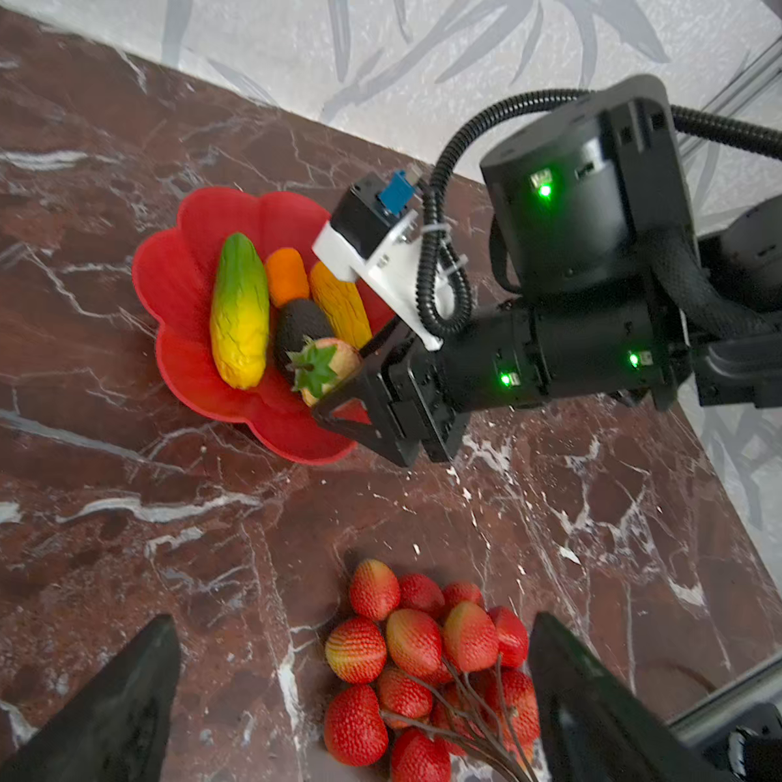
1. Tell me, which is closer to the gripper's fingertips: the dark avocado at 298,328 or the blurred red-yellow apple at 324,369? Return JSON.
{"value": "blurred red-yellow apple"}
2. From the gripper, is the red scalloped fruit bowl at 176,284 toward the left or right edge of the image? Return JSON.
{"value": "left"}
